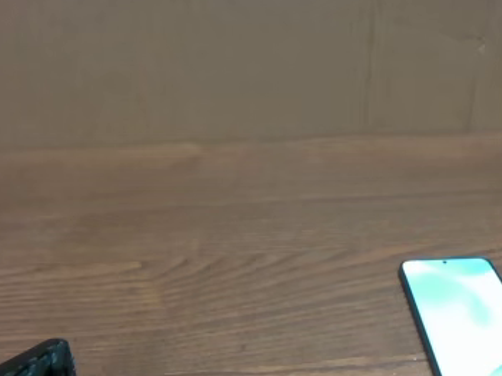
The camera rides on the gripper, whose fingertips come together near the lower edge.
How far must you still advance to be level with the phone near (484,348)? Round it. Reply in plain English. Measured along the approach axis, the fingertips are short of the phone near (484,348) by 16 cm.
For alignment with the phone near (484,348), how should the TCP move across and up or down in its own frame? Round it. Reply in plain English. To center the phone near (484,348) on the tool axis, the gripper moves 12 cm to the right and 15 cm down.
